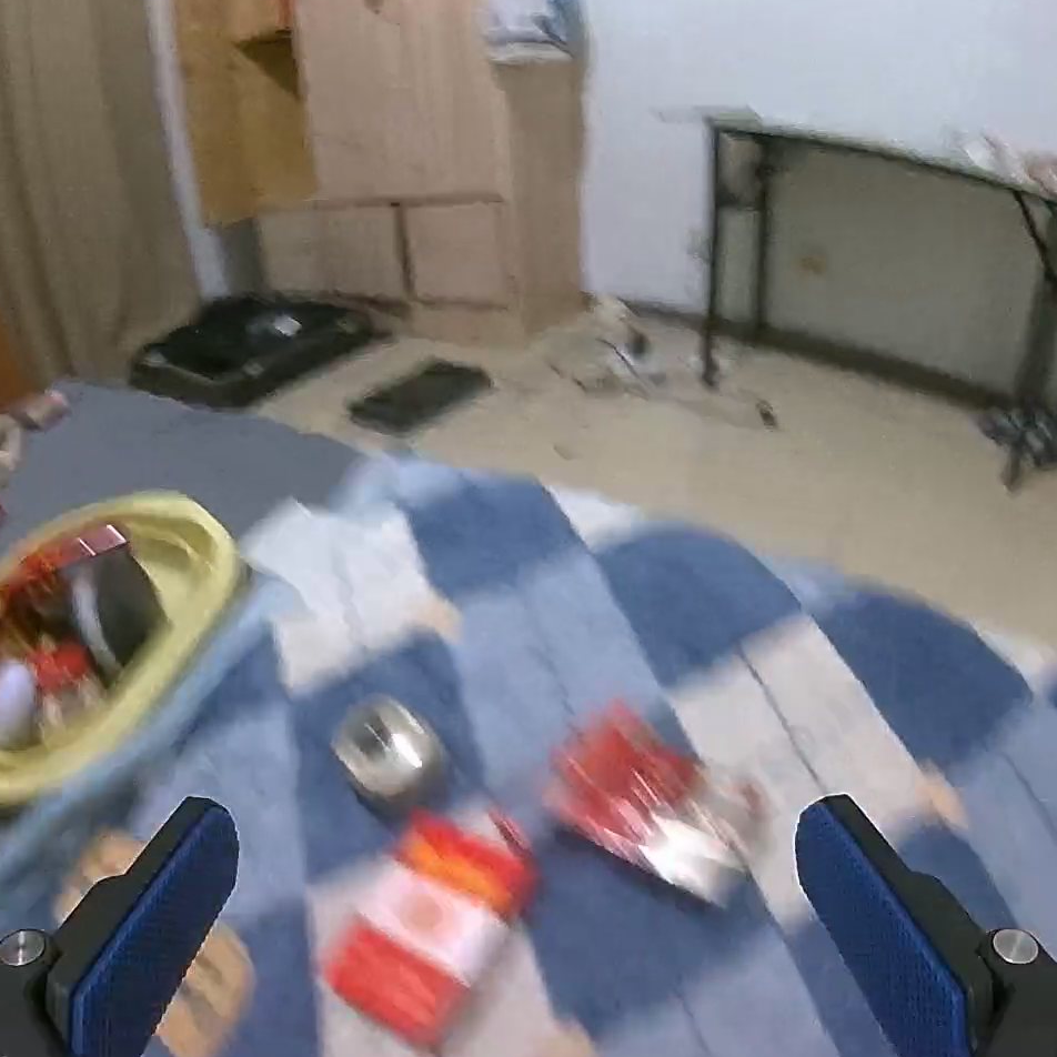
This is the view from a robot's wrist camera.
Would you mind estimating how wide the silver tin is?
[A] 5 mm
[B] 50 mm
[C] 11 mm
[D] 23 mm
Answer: B
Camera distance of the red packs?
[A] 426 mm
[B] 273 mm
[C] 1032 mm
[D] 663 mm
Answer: B
